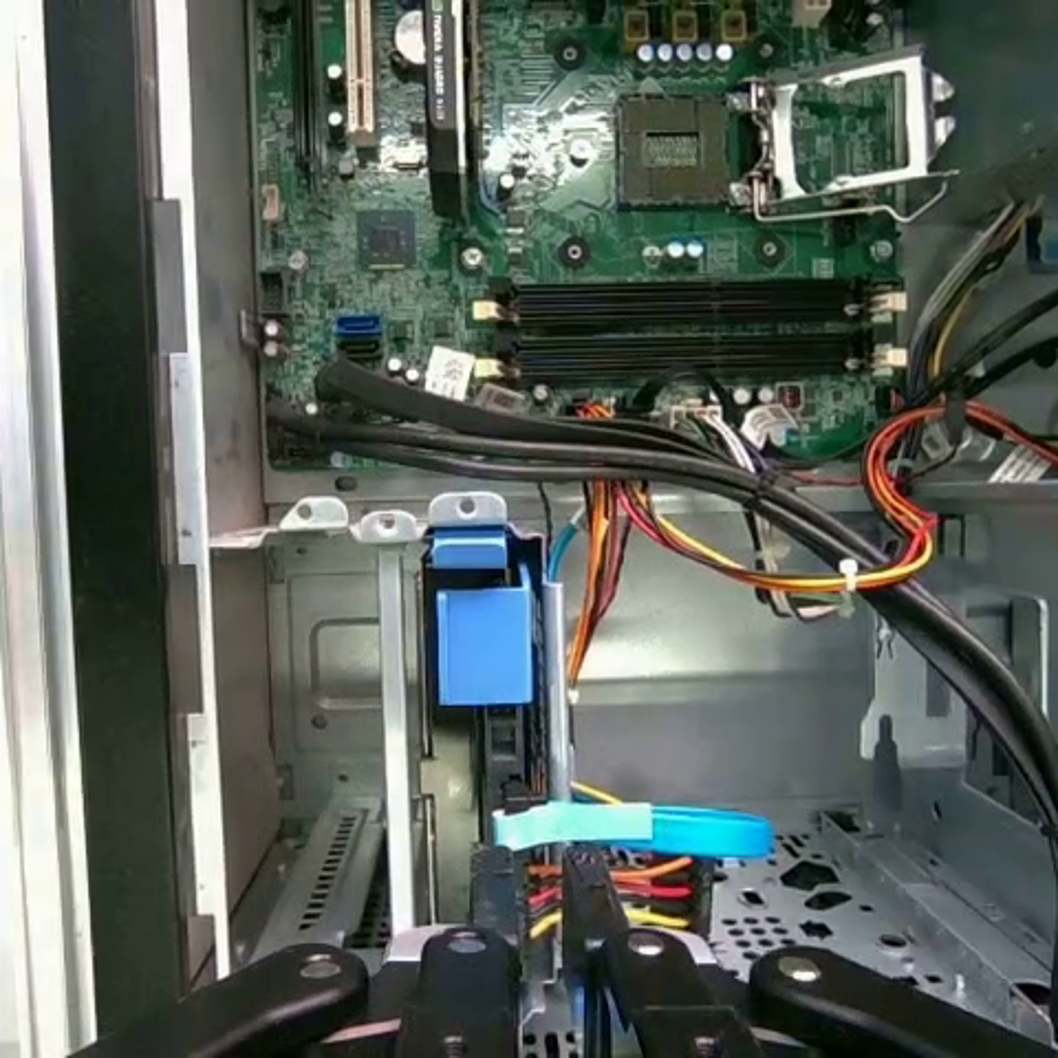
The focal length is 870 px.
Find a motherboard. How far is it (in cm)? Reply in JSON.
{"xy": [510, 210], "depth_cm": 32.9}
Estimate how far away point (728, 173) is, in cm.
33.0
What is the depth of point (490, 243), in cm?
33.0
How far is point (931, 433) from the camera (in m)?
0.342
